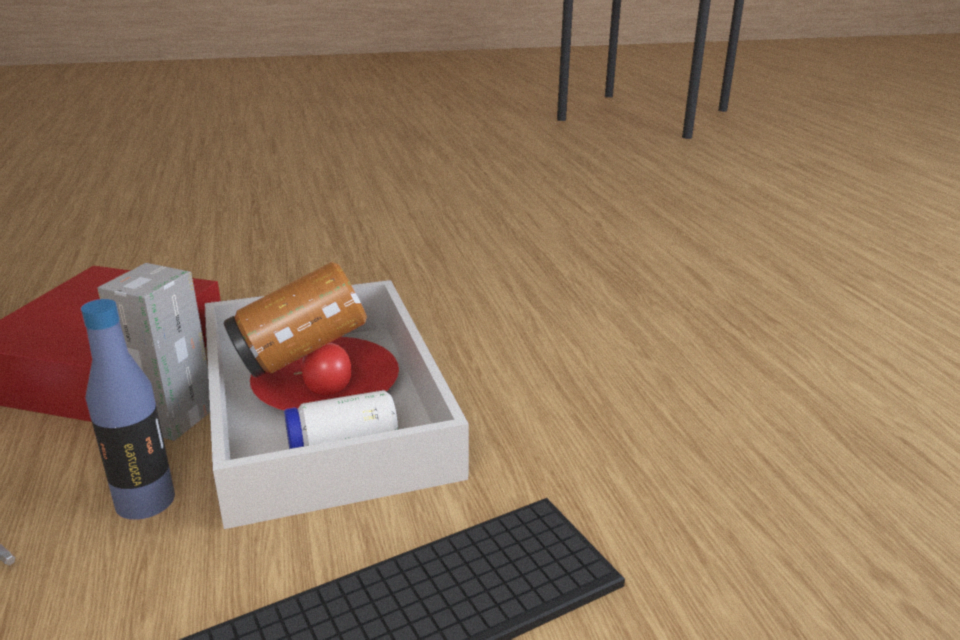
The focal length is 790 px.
the box @ 164,341 depth value (mm)	886
viewer distance to the jar @ 340,419 (mm)	873
point 121,67 vs point 906,535 farther	point 121,67
excess range of point 485,117 relative to the bottle @ 125,419 (mm)	1609
real distance the jar @ 340,419 to point 67,285 (mm)	519
